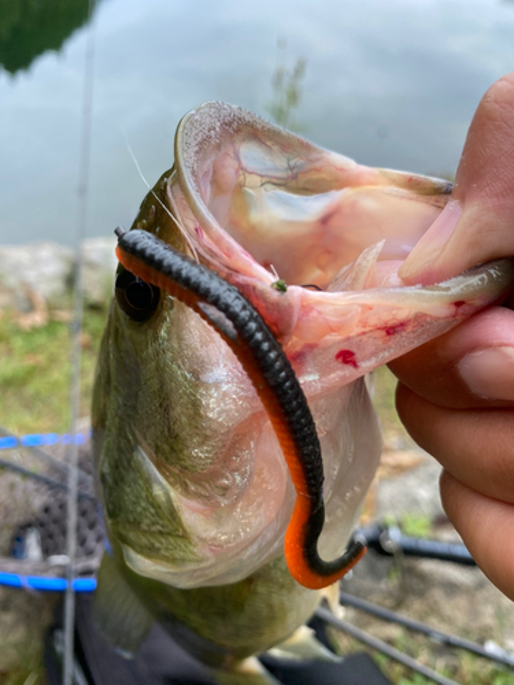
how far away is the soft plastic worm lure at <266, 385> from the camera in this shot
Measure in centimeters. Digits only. 15.3
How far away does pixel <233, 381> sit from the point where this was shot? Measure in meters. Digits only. 0.195
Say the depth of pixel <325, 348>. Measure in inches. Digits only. 7.1
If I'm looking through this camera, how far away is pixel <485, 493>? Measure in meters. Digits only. 0.219
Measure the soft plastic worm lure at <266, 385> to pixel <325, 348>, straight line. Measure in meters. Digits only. 0.032
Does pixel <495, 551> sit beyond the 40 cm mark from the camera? nope
